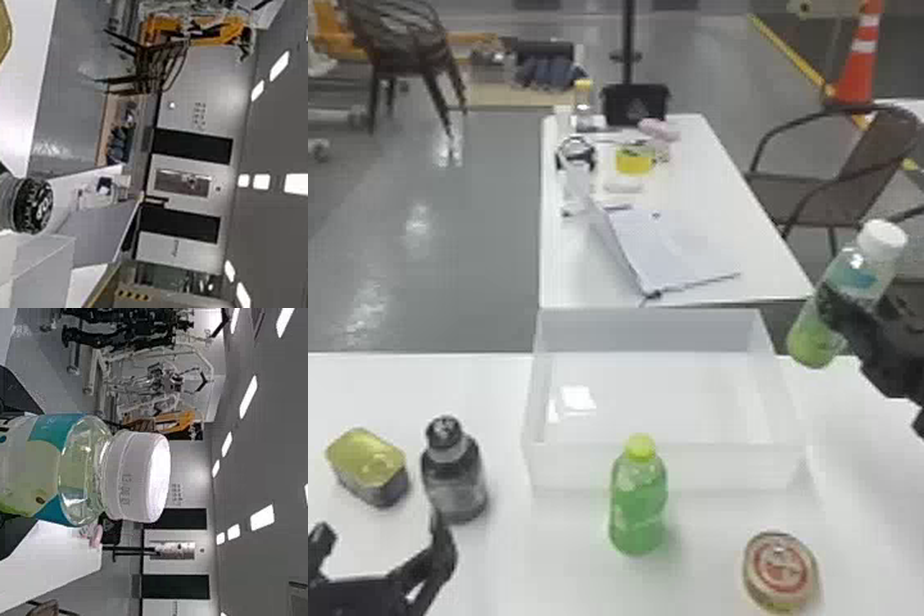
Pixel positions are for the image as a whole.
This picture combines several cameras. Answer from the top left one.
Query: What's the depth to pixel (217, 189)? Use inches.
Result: 297.9 inches
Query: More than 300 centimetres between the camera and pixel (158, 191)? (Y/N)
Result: Y
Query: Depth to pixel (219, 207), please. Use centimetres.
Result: 763.3 centimetres
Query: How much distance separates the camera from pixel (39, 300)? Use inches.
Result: 19.8 inches
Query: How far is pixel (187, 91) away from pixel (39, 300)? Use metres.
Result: 7.107 metres
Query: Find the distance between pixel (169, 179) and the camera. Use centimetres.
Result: 735.3 centimetres
